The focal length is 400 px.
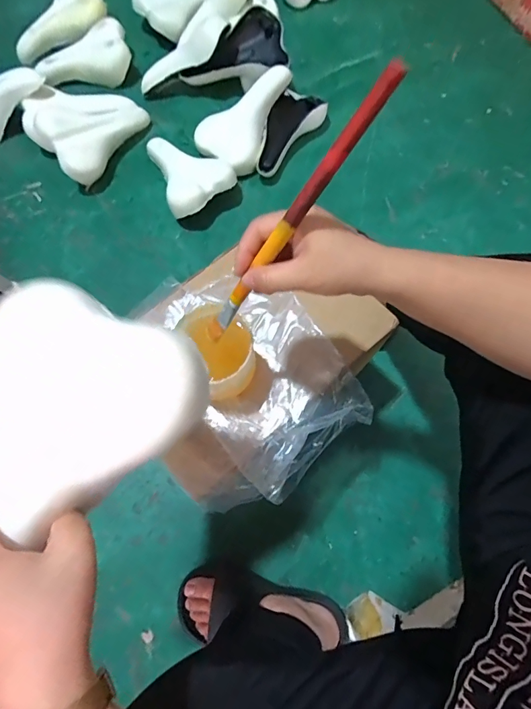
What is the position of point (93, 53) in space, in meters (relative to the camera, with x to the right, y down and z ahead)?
(-0.406, -0.711, 0.936)

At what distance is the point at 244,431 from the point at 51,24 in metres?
1.155

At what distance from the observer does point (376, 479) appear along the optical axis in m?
0.710

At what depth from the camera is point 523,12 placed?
1094mm

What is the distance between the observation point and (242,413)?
0.502 meters

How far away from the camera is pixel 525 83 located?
1.027 m

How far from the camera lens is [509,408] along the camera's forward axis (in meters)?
0.381

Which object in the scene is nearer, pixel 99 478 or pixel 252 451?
pixel 99 478

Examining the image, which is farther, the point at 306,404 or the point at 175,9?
the point at 175,9

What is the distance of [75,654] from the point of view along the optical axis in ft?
0.715

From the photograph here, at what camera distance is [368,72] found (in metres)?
1.018

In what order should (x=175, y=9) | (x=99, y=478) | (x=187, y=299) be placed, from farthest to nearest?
(x=175, y=9), (x=187, y=299), (x=99, y=478)

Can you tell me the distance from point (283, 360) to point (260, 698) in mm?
338

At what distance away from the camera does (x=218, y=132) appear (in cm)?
88.5

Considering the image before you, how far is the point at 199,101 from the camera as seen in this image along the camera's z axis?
3.207ft

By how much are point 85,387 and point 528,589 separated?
0.314 metres

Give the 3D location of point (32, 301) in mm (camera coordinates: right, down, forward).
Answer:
(-163, -37, 277)

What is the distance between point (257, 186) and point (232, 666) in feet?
2.853

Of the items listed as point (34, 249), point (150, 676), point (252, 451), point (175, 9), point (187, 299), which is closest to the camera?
point (252, 451)

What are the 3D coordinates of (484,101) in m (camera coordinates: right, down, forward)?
(0.559, -0.647, 1.012)

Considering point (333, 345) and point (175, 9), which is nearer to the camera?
point (333, 345)

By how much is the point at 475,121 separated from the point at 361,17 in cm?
41.6

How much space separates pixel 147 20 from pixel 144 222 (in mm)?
549
